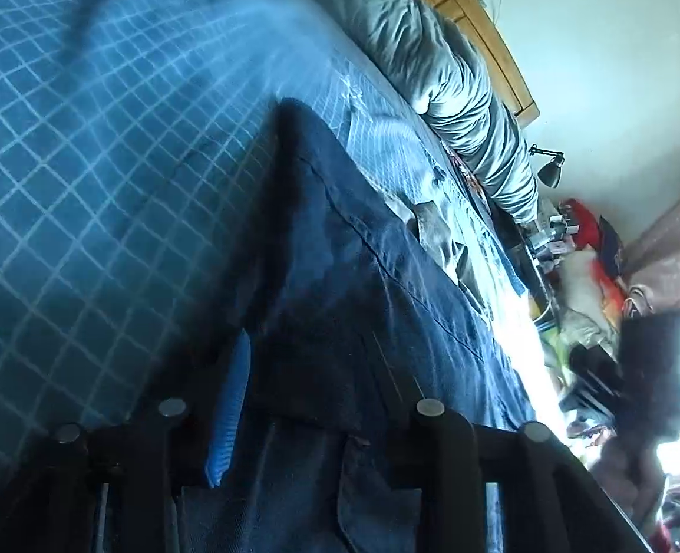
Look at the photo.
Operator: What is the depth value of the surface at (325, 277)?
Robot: Roughly 174 mm from the viewpoint.
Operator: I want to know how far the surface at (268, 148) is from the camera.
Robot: About 205 mm.
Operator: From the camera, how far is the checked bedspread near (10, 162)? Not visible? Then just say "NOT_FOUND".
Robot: Looks like 71 mm.
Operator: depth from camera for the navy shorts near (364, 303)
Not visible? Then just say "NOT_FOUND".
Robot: Roughly 184 mm.
